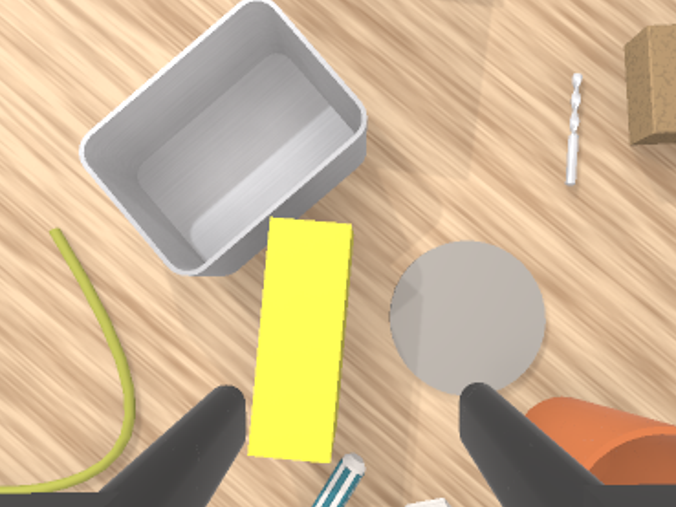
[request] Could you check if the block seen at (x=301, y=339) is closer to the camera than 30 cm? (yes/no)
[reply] yes
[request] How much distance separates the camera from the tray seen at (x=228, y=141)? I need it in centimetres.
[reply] 24.3 cm
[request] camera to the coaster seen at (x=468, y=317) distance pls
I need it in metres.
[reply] 0.227 m
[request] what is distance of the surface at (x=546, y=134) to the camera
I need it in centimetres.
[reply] 23.4 cm
